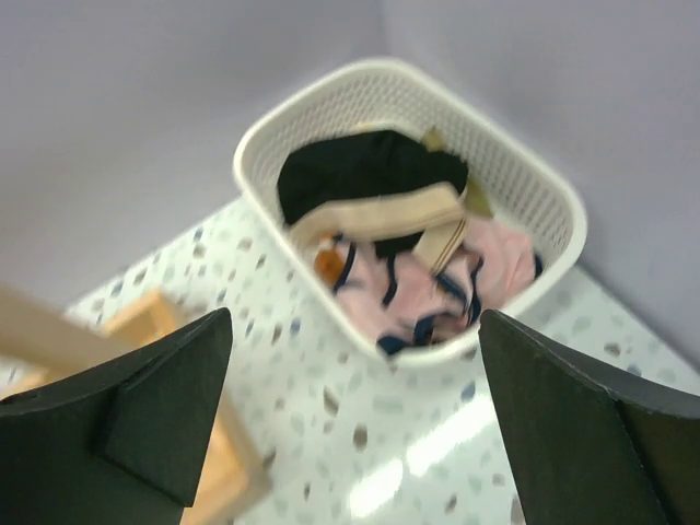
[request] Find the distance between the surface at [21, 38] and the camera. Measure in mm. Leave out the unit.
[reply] 344
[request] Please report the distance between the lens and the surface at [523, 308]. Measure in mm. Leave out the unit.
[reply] 345
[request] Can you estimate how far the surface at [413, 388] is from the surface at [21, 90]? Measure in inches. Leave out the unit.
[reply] 17.3
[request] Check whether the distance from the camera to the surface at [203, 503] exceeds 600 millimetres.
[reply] No
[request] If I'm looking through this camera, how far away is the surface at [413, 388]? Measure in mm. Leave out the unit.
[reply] 416
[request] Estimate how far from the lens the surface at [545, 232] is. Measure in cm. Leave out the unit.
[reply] 43.2
